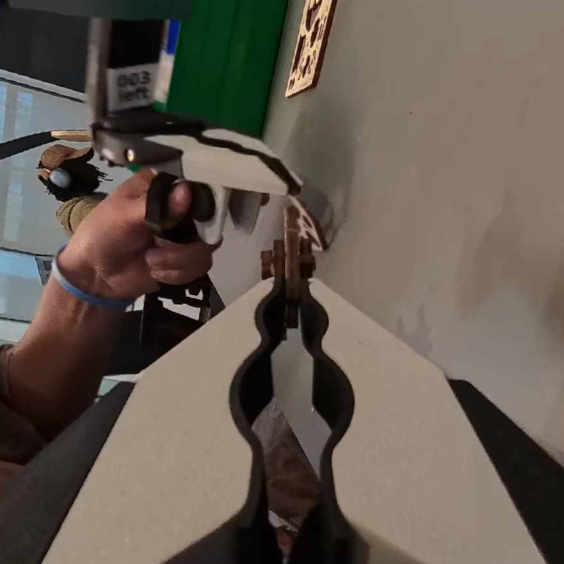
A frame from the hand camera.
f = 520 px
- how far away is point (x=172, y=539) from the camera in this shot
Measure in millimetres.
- approximately 65 millimetres
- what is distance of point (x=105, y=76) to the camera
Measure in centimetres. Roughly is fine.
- approximately 36 centimetres
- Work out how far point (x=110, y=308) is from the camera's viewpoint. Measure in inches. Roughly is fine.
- approximately 17 inches
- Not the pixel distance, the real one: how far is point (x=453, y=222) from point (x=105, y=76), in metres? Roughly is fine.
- approximately 0.27 metres
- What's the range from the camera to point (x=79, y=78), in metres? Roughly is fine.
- approximately 3.77 metres
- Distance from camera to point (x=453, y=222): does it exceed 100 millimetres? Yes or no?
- yes
